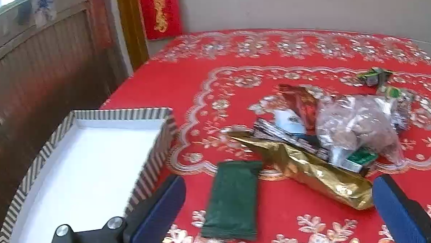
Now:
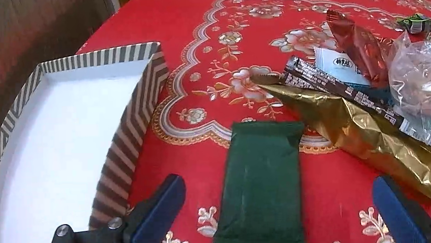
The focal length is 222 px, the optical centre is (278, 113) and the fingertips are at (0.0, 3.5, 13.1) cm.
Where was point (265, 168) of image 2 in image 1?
[235, 188]
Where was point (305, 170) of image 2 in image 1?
[262, 190]
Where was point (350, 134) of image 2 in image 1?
[291, 166]
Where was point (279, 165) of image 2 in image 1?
[243, 186]
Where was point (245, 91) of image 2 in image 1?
[228, 142]
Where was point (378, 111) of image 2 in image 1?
[312, 150]
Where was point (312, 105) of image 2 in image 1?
[266, 149]
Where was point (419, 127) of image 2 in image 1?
[345, 159]
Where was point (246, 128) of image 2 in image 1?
[226, 164]
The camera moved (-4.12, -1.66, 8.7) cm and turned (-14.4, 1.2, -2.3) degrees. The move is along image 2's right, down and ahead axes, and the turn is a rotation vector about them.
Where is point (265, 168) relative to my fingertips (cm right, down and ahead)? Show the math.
In image 1: (235, 188)
Lens distortion: too large to triangulate
Depth ~ 13.4 cm
Right of the camera = (x - centre x) * depth / focal length = (265 - 278) * 13.4 / 222 = -0.8 cm
Down from the camera = (y - centre y) * depth / focal length = (168 - 113) * 13.4 / 222 = 3.3 cm
Offset = (right, down, depth) - fingertips = (-0.8, 3.3, 13.4) - (0.0, 3.5, 13.1) = (-0.8, -0.2, 0.3) cm
Is that point where the fingertips would close? yes
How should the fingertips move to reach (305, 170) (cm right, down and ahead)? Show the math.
In image 1: (262, 190)
Lens distortion: small
With the camera's turn undone = (262, 190) rotated by (14.4, -1.2, 2.3) degrees = (256, 131)
Parallax in x = 256 - 305 = -49 px
Pixels from centre = 256 - 278 = -22 px
Depth = (focal length * move right - pixels from centre * move ahead) / parallax = (222 * (-4.12) - (-22) * 8.7) / (-49) = (-914.64 - (-191.4)) / (-49) = -723.24 / (-49) = 14.8 cm
Right of the camera = (x - centre x) * depth / focal length = (305 - 278) * 14.8 / 222 = 1.8 cm
Down from the camera = (y - centre y) * depth / focal length = (170 - 113) * 14.8 / 222 = 3.8 cm
Offset = (right, down, depth) - fingertips = (1.8, 3.8, 14.8) - (0.0, 3.5, 13.1) = (1.8, 0.3, 1.7) cm
Is that point where the fingertips would close? no
